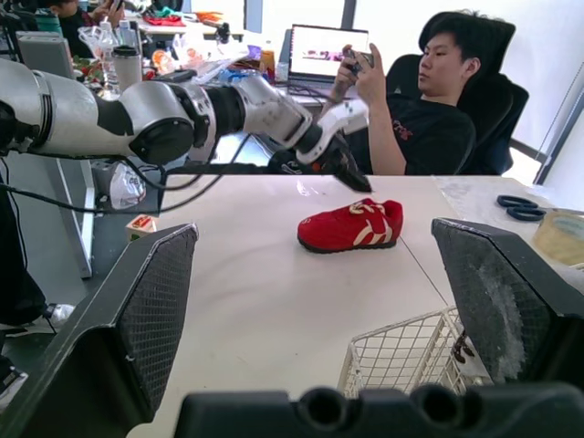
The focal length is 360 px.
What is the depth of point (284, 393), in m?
0.048
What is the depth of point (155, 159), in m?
0.365
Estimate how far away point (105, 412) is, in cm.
6.1
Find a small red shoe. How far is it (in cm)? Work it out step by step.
Location: (368, 224)
Edges: (298, 230), (402, 220)
Span in the image = √((402 − 298)² + (230 − 220)²) = 104 px
Real span ≈ 16.2 cm
Depth = focal length × real span / span in the image = 360 × 16.2 / 104 = 56.1 cm
